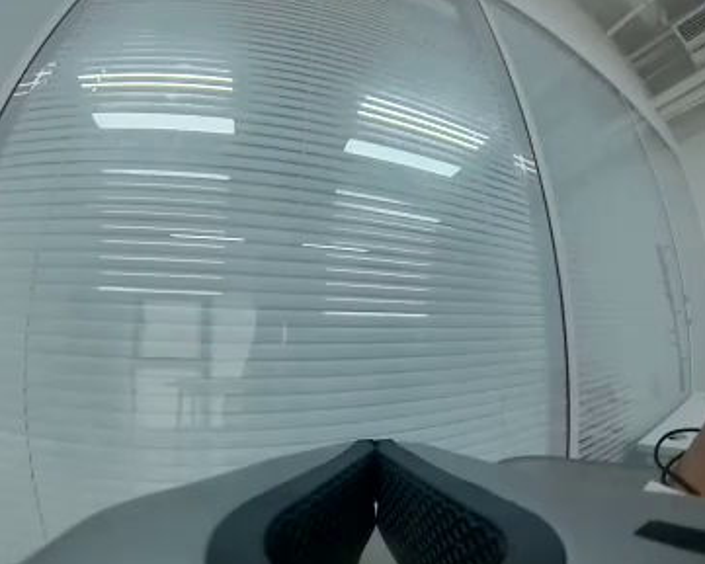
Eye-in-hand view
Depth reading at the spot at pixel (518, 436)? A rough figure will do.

18 inches from the camera.

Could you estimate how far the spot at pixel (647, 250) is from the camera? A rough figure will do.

Roughly 31 inches from the viewpoint.

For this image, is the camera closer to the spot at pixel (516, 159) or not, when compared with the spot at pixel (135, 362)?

no

